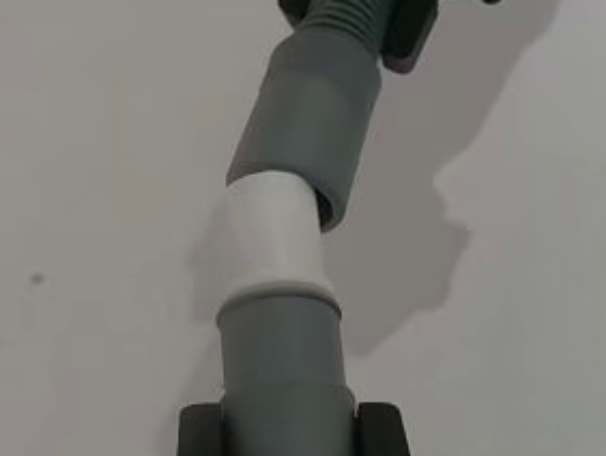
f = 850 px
From where the picture was taken, the cuff at x=312, y=136 is about 0.184 m away.
Of the spot at pixel x=26, y=235 and the spot at pixel x=286, y=80, the camera is closer to the spot at pixel x=286, y=80.
Of the pair the spot at pixel x=306, y=399 and the spot at pixel x=46, y=207, the one farther out is the spot at pixel x=46, y=207.
The distance separating the spot at pixel x=46, y=207 and the cuff at x=312, y=136 is roughly 0.198 m.
From the lens, the spot at pixel x=297, y=377 is about 0.156 m away.
The spot at pixel x=246, y=334 sits 0.162 m from the camera.
The spot at pixel x=175, y=89 lies at roughly 0.391 m from the camera.
